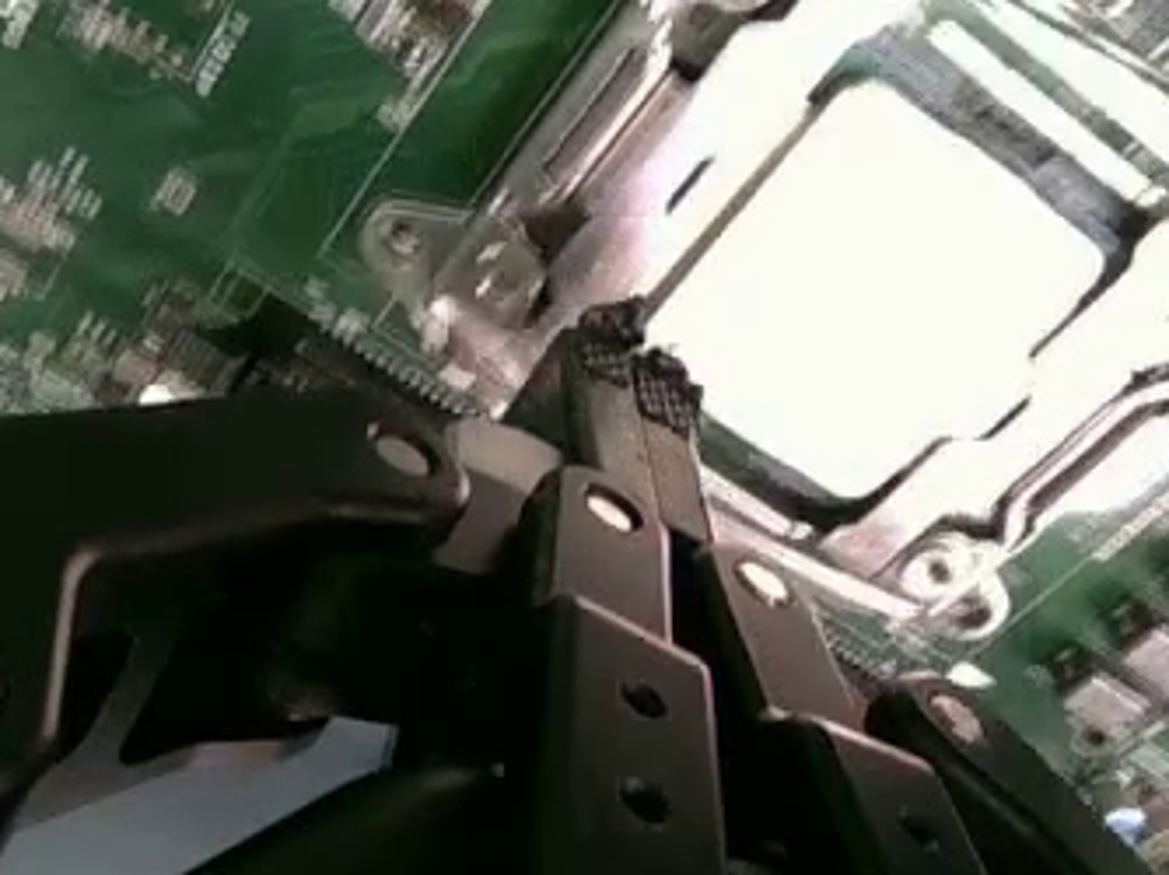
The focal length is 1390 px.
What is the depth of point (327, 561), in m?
0.105
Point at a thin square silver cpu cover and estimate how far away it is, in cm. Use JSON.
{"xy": [803, 15], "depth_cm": 14.4}
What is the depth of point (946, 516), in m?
0.179
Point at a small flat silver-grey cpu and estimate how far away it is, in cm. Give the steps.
Location: (897, 253)
Endpoints: (759, 445), (993, 162)
Span in pixels = sqrt((993 - 759)**2 + (445 - 162)**2) = 367 px
Actual span ~ 4.3 cm
Distance = focal length * actual span / span in pixels = 1390 * 4.3 / 367 = 16.3 cm
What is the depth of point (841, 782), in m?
0.094
